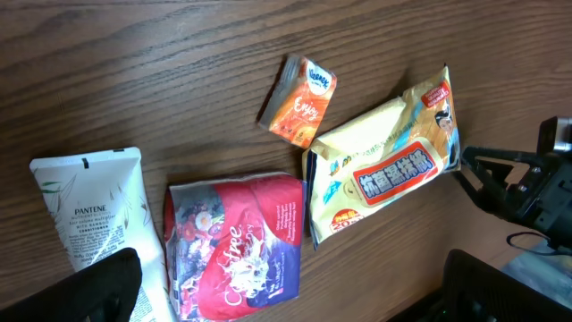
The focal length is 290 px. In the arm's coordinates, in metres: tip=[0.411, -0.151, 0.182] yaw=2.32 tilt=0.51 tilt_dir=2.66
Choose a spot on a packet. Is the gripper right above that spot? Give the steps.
Packet: at (380, 156)
Where the gripper would land: (186, 144)
Gap right in the picture ≈ 0.205 m
Gap up in the picture ≈ -0.027 m
Picture right, in the arm's axes = (cos(yaw), sin(yaw)) = (cos(2.32), sin(2.32)) = (-0.681, 0.732)
Picture up, in the arm's axes = (-sin(yaw), cos(yaw)) = (-0.732, -0.681)
Move = gap right * picture right + gap up * picture up = 0.205 * (-0.681, 0.732) + (-0.027) * (-0.732, -0.681) = (-0.120, 0.168) m
Target = tip + move = (0.411, -0.151) + (-0.120, 0.168) = (0.291, 0.017) m
Distance to move = sqrt((-0.120)^2 + 0.168^2) = 0.206 m
Lined up (within 0.02 m)? 0.206 >= 0.02, so no
